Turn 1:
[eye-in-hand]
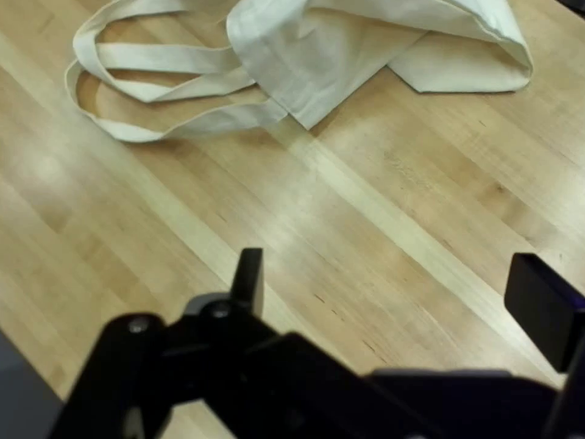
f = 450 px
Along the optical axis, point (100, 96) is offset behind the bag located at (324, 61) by 3.1 inches.
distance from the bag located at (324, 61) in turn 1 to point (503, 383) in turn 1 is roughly 13.5 inches
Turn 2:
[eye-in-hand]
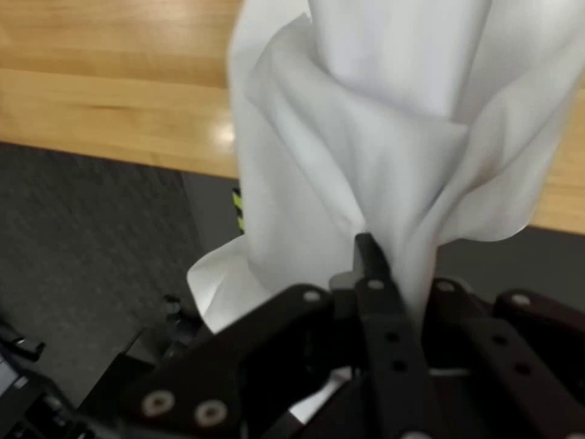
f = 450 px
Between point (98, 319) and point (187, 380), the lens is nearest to point (187, 380).
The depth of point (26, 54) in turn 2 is 17.2 inches.
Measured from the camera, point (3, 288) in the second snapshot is 125.3 inches away.
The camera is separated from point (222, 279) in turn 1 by 16.4 inches.
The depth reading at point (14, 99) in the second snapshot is 19.2 inches.
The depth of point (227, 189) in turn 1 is 17.0 inches.
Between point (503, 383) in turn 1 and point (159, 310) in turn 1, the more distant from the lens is point (159, 310) in turn 1.
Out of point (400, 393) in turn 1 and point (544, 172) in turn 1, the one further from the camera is point (544, 172) in turn 1.
